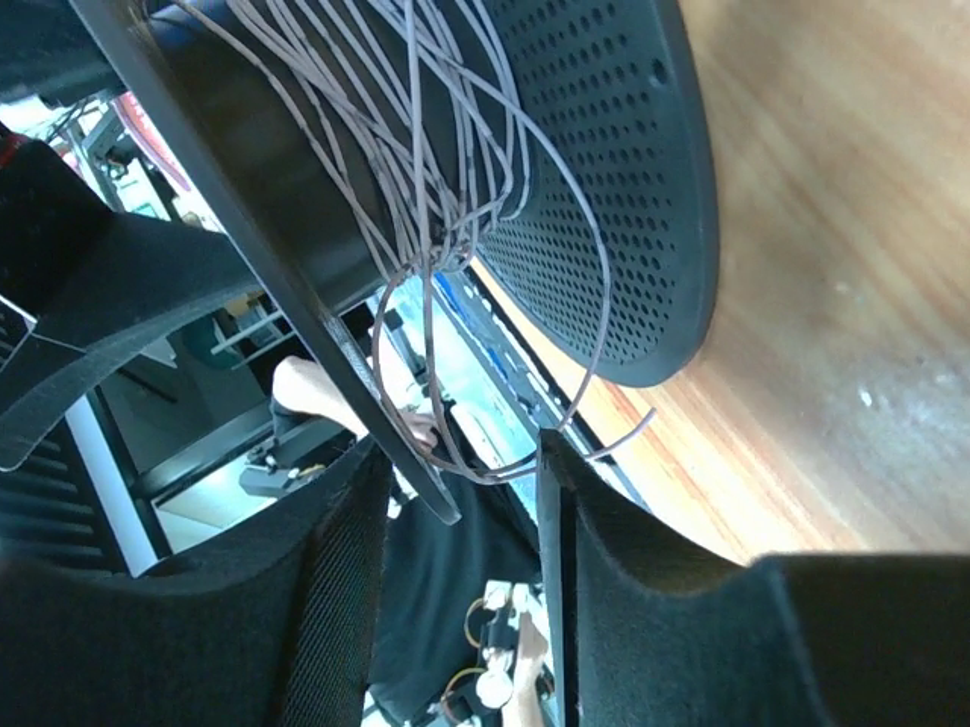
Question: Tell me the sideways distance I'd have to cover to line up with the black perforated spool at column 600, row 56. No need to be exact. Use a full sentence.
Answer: The TCP must translate sideways to align with the black perforated spool at column 600, row 56, by 23 mm right.

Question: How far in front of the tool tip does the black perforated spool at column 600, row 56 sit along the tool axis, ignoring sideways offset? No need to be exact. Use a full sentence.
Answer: The along-axis distance from the fingertips to the black perforated spool at column 600, row 56 works out to 26 mm.

